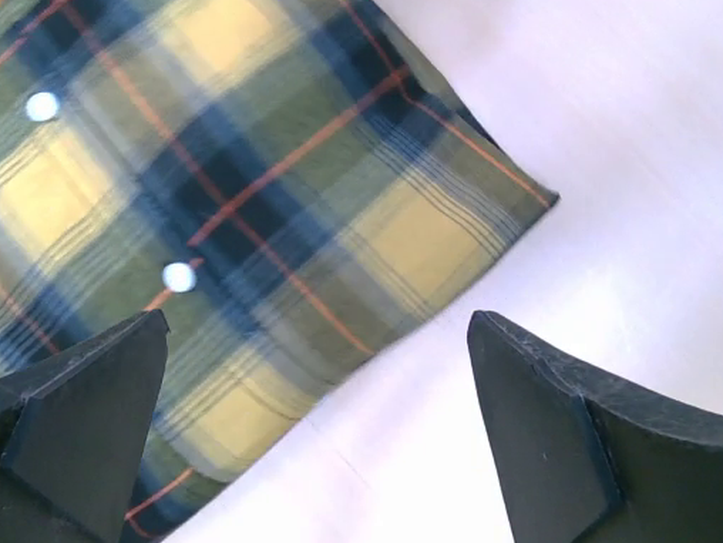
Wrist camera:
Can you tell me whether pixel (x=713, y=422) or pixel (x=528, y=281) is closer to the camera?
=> pixel (x=713, y=422)
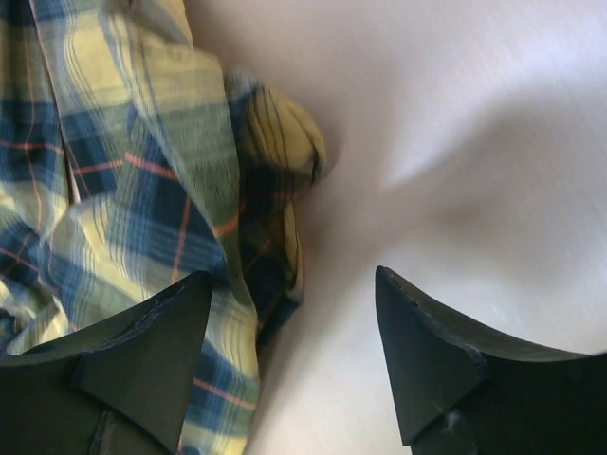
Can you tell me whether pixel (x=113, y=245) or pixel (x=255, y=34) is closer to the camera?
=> pixel (x=113, y=245)
